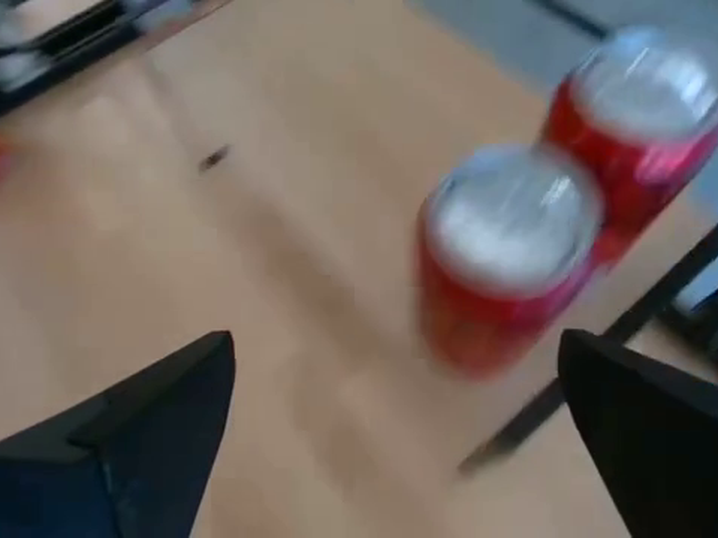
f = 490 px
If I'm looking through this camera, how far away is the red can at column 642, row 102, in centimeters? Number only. 17.8
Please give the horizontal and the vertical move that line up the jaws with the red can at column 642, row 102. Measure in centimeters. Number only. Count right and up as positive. +9.5, +5.1
